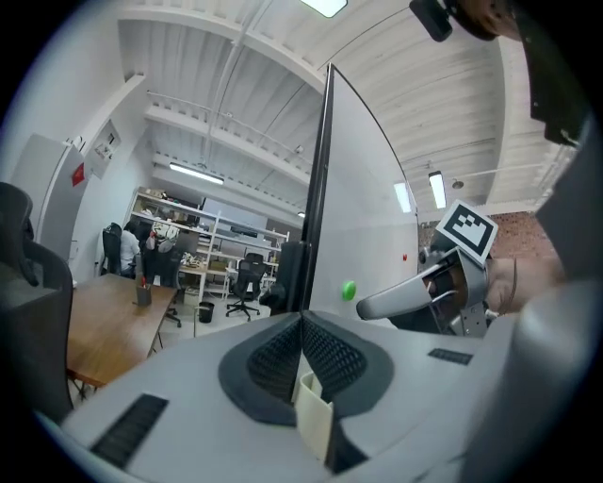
lens-to-pixel (204, 177) distance (meters):
2.79
pixel (232, 159) z-depth (meters):
2.91
deeper object, pixel (190, 288) vs pixel (384, 159):
pixel (190, 288)
Euclidean pixel (384, 159)–pixel (232, 159) (meters):
3.50
nearest to cam (pixel (320, 269)|pixel (256, 308)):
pixel (320, 269)
pixel (210, 193) range from camera (meters):
3.80
direct distance pixel (256, 308)–pixel (204, 177) (meters):
3.28
